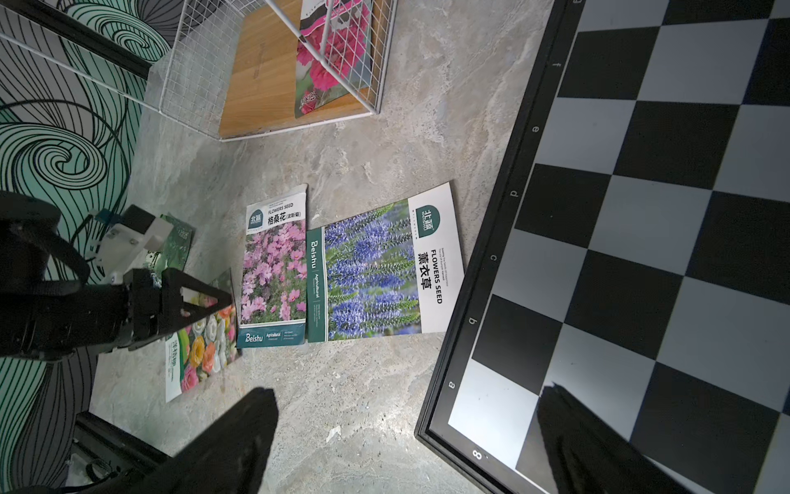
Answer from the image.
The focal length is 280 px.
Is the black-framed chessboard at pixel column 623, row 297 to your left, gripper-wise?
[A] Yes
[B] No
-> B
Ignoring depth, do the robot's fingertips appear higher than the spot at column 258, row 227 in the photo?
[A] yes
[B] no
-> B
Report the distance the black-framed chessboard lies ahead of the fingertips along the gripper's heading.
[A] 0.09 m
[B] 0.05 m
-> B
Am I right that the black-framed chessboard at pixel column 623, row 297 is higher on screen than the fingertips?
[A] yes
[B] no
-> A
